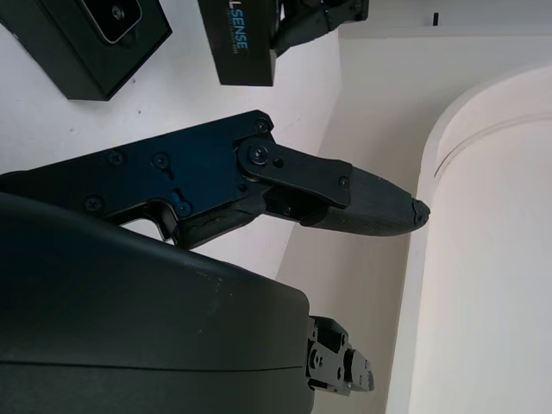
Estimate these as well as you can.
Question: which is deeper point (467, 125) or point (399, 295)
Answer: point (467, 125)

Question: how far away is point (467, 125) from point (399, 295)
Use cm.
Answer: 50.3

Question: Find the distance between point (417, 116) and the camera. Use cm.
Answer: 101.2

